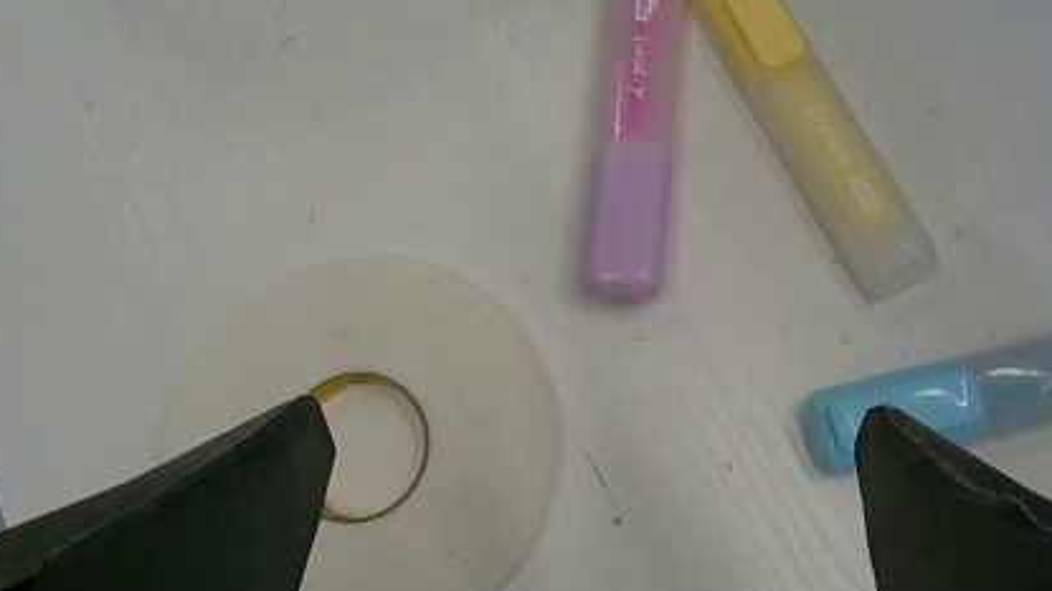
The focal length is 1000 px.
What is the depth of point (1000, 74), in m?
0.307
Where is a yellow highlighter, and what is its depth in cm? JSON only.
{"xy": [842, 178], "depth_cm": 28.6}
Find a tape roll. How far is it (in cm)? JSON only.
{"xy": [396, 577], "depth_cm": 26.8}
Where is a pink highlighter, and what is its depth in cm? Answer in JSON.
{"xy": [635, 171], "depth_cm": 28.5}
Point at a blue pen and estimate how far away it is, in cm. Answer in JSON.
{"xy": [1005, 391], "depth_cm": 26.9}
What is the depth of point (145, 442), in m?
0.286
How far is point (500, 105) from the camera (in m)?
0.309
